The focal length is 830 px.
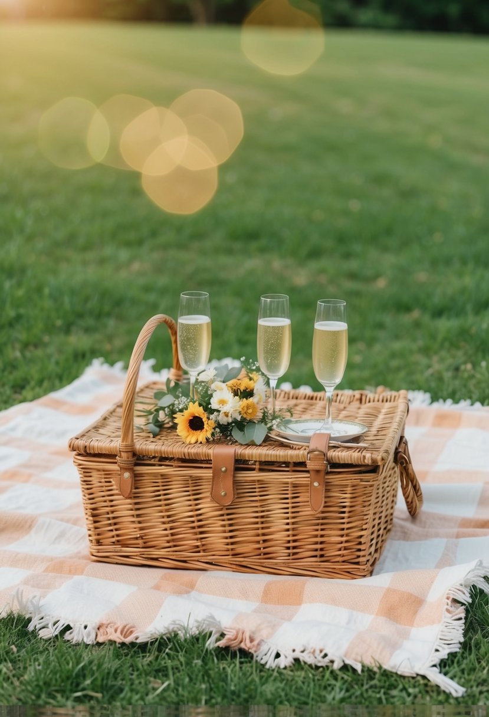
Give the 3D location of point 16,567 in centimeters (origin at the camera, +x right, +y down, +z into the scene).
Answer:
(-70, 65, 256)

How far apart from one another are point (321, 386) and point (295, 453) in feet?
6.84

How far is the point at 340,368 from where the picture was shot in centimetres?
236

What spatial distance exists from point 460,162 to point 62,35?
36.7 ft

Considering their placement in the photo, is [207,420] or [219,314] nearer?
[207,420]

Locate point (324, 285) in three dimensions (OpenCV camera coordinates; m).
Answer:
(0.58, -0.53, 6.03)

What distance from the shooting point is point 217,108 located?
10.6 m

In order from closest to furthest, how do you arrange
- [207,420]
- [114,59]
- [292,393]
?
1. [207,420]
2. [292,393]
3. [114,59]

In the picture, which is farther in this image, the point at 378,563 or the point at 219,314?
the point at 219,314

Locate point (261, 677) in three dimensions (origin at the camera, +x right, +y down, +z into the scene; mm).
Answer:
(41, 794, 2068)

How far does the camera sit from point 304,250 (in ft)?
21.3

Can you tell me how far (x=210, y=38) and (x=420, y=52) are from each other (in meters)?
4.81

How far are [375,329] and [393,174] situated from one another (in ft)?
11.6

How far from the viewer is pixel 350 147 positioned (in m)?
9.39

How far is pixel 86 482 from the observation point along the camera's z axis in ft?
8.43

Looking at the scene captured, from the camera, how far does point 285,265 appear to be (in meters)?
6.32

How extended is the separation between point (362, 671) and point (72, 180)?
6307 mm

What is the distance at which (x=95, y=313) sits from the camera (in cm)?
521

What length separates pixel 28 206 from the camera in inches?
272

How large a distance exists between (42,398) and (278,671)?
7.54 feet

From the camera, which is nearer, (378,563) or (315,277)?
(378,563)

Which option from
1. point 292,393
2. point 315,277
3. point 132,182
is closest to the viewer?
point 292,393

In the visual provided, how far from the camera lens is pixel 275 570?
2.49m
